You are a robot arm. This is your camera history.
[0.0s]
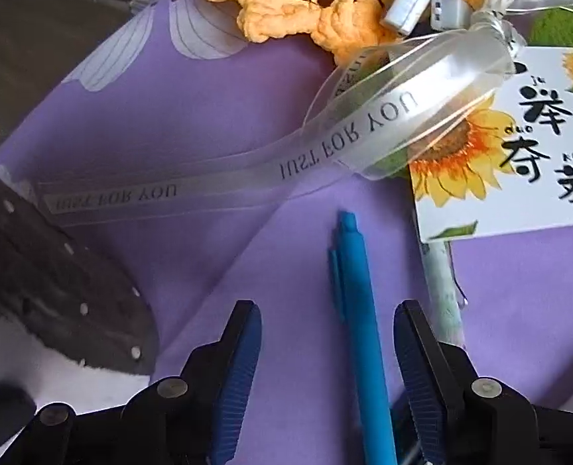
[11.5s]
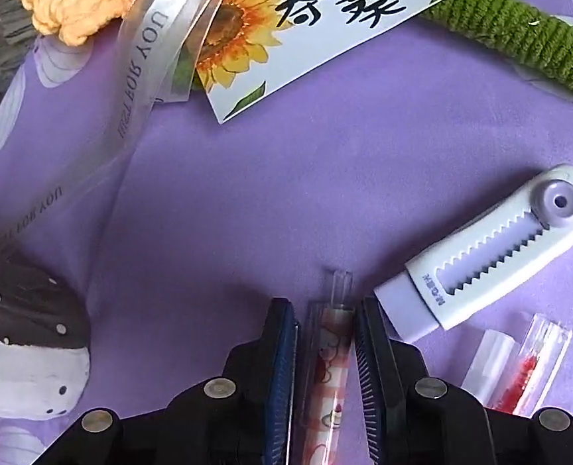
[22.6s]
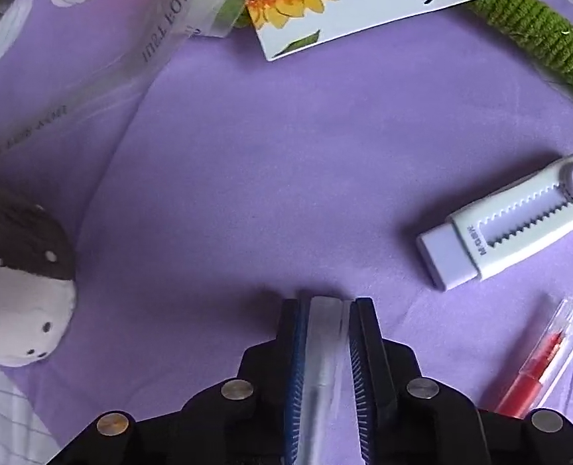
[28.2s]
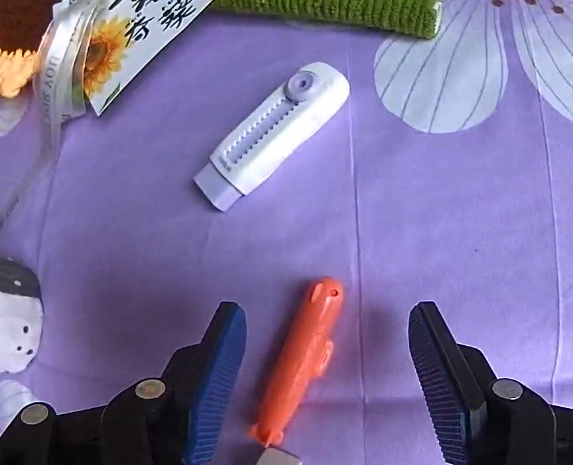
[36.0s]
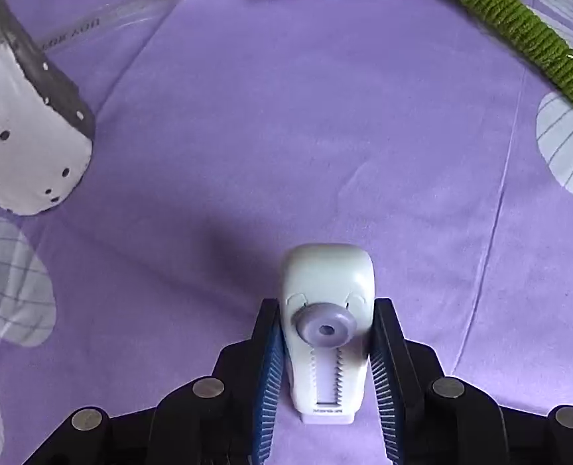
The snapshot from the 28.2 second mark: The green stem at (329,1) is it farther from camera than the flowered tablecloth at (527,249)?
Yes
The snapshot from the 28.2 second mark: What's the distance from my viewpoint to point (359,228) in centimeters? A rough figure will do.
16 cm
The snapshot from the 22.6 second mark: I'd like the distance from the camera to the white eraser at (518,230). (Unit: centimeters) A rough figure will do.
12 cm
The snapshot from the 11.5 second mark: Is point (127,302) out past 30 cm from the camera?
No
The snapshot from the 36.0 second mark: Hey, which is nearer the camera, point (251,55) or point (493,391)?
Point (493,391)
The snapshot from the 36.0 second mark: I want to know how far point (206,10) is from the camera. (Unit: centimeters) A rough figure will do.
20 cm
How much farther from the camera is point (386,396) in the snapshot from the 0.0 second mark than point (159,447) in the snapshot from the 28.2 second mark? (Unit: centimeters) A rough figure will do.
6 cm
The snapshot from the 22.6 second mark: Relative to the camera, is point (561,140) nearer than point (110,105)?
Yes
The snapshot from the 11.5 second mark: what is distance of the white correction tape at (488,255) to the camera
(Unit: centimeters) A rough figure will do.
11 cm
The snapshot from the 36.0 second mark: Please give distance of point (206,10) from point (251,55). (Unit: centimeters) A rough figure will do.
5 cm
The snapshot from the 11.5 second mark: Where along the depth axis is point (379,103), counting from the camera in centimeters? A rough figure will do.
15 cm
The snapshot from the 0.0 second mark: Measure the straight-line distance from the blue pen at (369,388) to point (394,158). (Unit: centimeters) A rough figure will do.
8 cm
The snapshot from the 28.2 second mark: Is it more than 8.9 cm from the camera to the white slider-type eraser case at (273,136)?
Yes
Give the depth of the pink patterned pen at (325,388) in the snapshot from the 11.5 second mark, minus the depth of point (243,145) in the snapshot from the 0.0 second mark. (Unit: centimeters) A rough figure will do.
-7 cm
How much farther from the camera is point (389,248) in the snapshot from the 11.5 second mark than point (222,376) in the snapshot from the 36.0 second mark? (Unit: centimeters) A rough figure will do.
4 cm
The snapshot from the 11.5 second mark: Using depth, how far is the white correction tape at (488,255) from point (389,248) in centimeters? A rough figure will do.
3 cm
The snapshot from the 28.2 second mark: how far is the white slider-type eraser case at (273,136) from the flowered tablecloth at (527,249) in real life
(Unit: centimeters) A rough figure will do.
11 cm
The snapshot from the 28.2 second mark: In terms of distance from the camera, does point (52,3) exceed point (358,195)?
Yes
